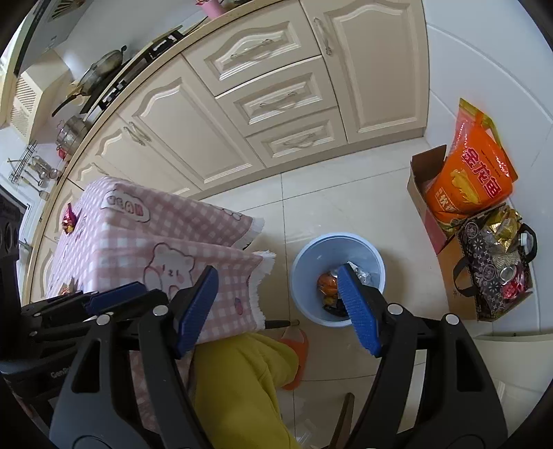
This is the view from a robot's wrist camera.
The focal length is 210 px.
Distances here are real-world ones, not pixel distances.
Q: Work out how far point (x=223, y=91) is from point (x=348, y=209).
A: 0.664 metres
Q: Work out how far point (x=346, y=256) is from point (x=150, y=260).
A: 0.584 metres
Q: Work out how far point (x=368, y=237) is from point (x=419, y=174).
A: 0.311 metres
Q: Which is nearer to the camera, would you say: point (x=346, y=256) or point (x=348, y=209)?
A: Point (x=346, y=256)
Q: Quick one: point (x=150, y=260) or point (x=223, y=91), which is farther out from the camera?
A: Point (x=223, y=91)
